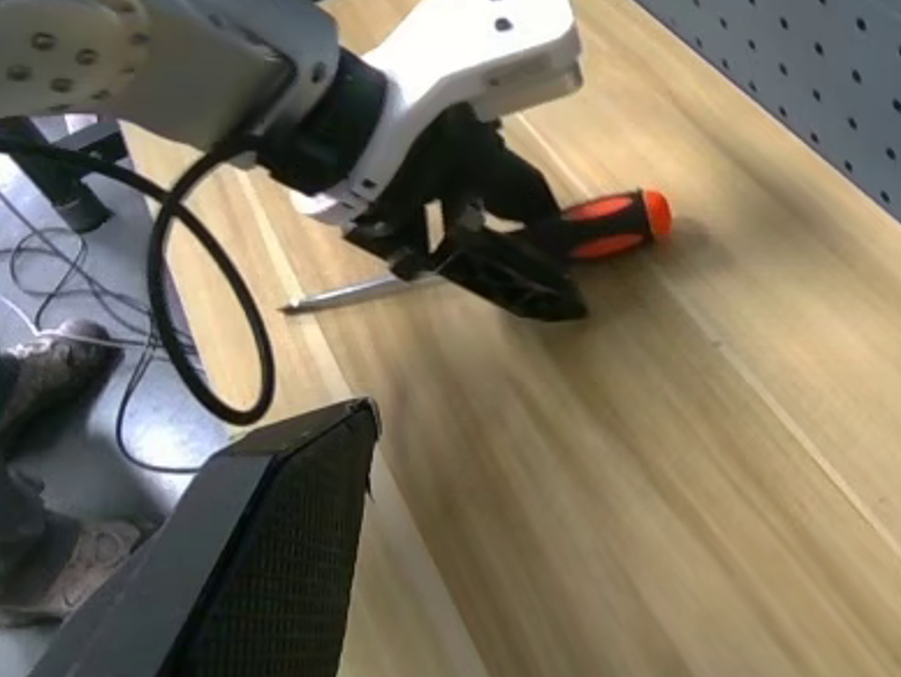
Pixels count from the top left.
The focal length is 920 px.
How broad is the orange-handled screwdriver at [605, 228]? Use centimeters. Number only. 2.5
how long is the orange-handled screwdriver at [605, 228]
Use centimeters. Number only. 6.0
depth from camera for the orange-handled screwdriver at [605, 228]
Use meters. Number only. 0.389
